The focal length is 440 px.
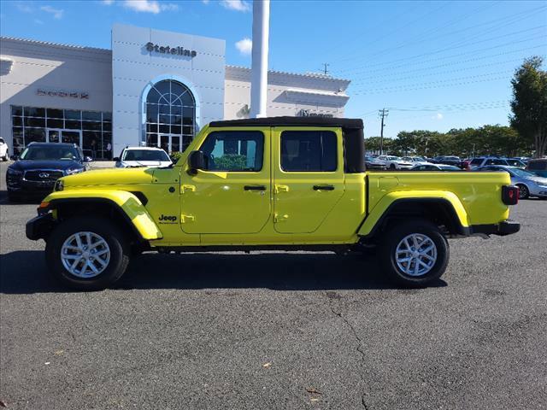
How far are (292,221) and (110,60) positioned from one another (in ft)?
122

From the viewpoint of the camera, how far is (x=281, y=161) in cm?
525

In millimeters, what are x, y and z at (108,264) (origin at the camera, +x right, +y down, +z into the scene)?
(-1902, 687, 5082)

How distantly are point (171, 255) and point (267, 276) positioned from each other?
6.27 ft

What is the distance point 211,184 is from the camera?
16.8 feet

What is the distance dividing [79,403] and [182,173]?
111 inches

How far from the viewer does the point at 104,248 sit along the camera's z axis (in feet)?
16.9

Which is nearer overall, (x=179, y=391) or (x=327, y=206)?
(x=179, y=391)

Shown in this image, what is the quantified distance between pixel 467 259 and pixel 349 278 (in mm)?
2330

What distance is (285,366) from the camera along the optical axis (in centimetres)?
338

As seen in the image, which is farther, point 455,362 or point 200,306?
point 200,306

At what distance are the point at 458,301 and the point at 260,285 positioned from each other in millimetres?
2273

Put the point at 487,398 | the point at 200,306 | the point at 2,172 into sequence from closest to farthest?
the point at 487,398, the point at 200,306, the point at 2,172

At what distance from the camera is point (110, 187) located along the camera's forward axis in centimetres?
515

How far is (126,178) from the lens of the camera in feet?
17.0

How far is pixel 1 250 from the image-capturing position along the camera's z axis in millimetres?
7000

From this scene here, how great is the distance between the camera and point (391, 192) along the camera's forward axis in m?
5.25

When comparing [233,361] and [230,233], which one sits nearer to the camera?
[233,361]

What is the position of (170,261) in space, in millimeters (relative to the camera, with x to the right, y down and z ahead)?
(-1536, 848, 6559)

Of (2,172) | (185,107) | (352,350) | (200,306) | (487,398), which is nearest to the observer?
(487,398)

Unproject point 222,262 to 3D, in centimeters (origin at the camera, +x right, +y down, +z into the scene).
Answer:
(-75, 85, 650)

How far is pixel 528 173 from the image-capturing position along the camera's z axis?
18922 mm

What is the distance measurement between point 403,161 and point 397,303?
40956 millimetres
